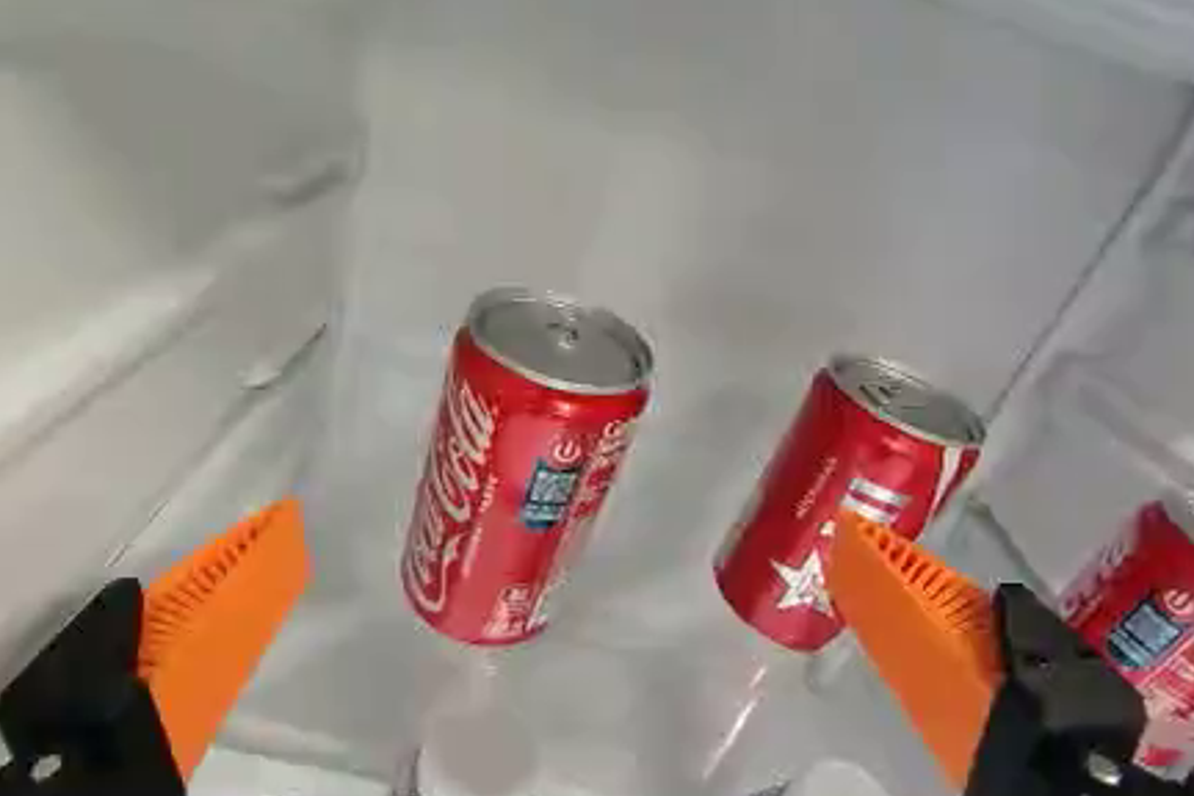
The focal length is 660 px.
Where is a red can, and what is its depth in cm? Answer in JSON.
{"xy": [551, 374], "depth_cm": 16.9}
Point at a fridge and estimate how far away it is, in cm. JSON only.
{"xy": [145, 42], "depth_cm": 14.9}
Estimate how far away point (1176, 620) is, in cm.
19.7
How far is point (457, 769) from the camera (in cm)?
21.4
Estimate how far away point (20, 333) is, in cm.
13.8
